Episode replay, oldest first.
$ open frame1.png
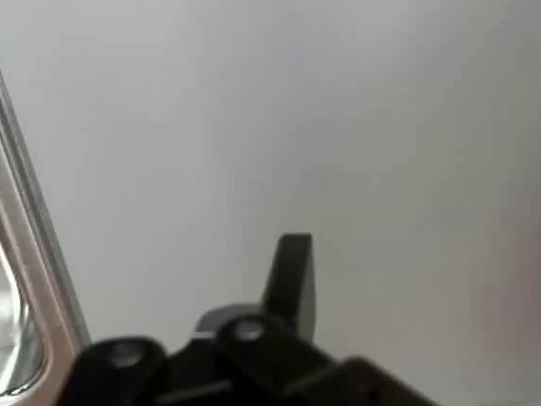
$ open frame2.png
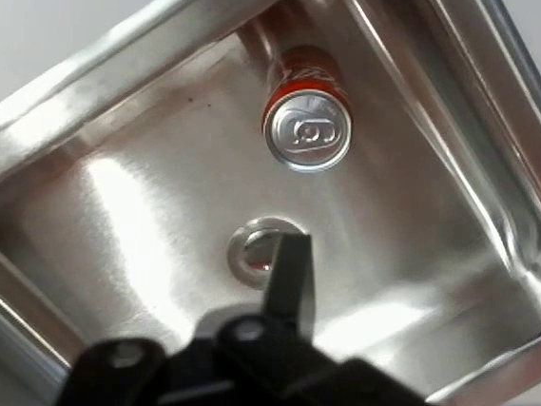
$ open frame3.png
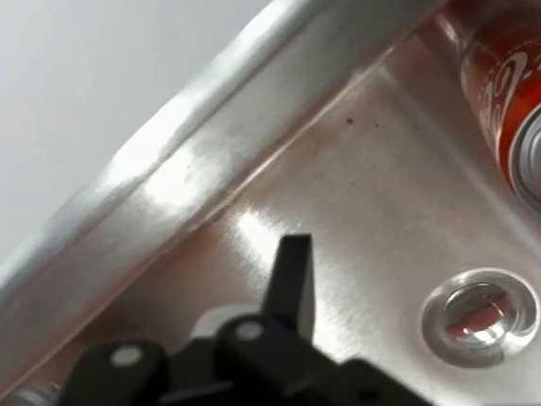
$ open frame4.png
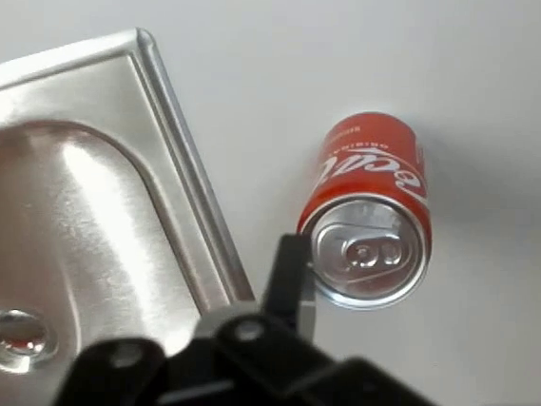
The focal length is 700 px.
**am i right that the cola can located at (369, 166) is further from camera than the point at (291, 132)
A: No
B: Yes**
A

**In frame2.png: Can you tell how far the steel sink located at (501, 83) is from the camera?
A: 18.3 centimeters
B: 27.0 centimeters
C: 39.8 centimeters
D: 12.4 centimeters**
C

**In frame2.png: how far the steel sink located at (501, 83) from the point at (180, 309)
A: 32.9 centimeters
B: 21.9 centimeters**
A

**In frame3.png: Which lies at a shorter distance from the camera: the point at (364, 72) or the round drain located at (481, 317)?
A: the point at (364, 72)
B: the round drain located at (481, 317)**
A

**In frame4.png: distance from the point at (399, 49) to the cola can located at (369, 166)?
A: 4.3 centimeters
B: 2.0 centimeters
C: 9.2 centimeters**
C

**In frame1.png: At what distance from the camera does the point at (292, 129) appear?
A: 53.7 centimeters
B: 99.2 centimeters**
A

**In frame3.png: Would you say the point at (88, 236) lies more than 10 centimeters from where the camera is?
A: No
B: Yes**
B

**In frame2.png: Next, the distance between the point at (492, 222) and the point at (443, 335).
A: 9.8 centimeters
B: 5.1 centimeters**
A

